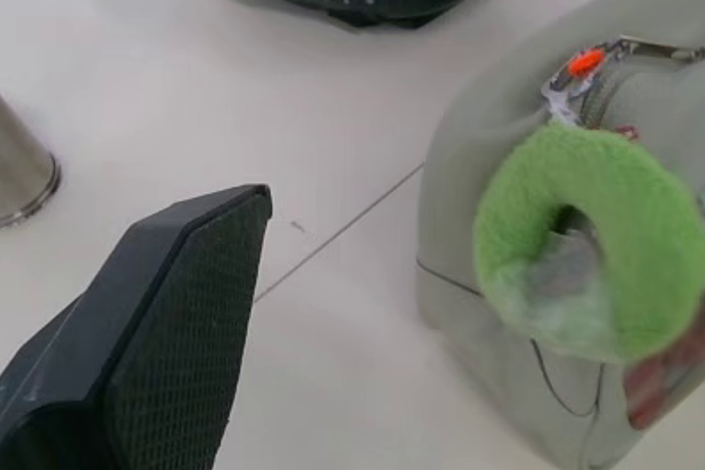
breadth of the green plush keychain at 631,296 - 6.3 centimeters.
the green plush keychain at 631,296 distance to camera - 17.1 centimeters.
